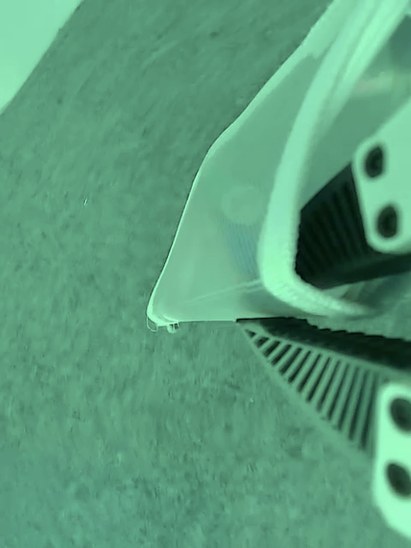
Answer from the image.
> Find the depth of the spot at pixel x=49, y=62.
35.6 centimetres
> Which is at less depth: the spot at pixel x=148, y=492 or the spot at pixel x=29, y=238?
The spot at pixel x=148, y=492
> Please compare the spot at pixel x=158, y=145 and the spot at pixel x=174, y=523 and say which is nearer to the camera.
The spot at pixel x=174, y=523
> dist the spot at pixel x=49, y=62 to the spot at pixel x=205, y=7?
15.2 centimetres
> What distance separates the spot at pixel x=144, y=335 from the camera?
28.5 centimetres
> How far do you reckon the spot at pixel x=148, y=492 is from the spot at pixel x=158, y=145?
25.5 centimetres
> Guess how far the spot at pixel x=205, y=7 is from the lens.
31.4 centimetres
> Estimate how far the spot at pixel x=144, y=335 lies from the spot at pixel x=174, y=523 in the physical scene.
12.6 centimetres
